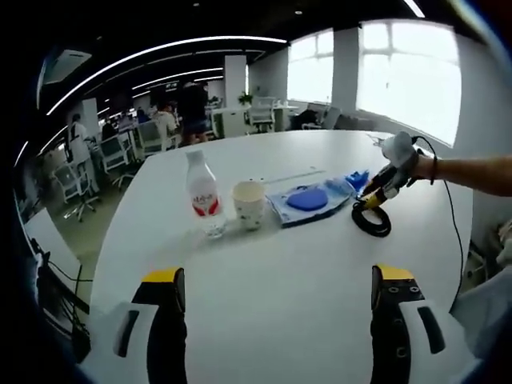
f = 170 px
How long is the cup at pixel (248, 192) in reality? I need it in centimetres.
about 9.9 cm

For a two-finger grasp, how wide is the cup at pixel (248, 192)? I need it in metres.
about 0.054 m

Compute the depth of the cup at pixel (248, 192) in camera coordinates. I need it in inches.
about 13.4 in

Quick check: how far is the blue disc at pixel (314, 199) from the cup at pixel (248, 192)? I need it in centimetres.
about 16.7 cm

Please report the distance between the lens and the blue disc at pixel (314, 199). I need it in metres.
about 0.410 m

